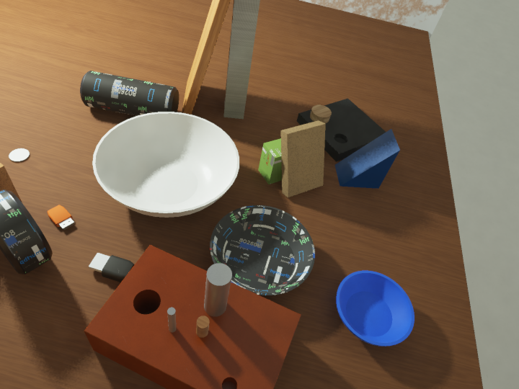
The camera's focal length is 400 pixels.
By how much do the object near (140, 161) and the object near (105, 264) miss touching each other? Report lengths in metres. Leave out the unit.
0.053
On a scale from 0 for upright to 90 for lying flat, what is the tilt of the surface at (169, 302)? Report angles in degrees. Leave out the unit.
90
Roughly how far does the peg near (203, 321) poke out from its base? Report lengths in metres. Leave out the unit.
0.022
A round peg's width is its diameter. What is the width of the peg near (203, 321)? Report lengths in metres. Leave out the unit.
0.011
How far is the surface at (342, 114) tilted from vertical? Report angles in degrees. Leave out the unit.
90
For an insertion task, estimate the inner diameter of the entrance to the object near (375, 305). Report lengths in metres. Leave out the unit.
0.080
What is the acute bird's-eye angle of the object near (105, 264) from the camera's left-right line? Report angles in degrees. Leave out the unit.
15
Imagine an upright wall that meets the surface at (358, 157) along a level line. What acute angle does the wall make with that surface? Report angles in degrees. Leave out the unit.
37
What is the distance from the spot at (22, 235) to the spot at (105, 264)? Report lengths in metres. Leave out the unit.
0.087
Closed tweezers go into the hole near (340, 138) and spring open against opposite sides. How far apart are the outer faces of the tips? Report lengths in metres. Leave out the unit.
0.023
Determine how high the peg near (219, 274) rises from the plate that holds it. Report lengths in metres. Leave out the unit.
0.061
